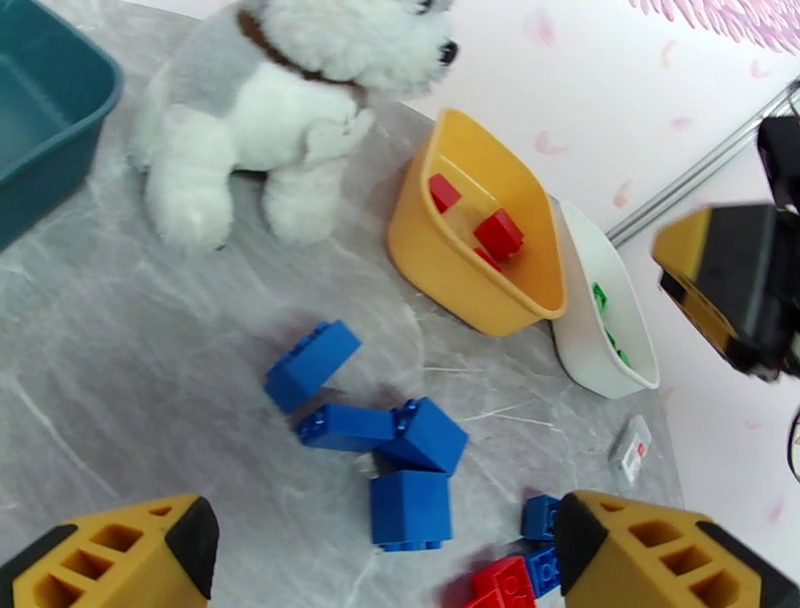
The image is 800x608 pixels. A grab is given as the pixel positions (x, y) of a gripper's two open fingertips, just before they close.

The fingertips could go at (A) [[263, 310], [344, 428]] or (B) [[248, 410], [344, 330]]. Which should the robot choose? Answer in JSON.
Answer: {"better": "B", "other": "blocked"}

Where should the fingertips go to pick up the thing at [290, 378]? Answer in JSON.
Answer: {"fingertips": [[274, 338], [331, 399]]}

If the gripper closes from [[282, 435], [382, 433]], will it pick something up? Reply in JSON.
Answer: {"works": false, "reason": "blocked"}

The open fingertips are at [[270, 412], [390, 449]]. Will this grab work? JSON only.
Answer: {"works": false, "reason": "blocked"}

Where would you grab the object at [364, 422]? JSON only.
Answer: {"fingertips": [[334, 474], [337, 398]]}

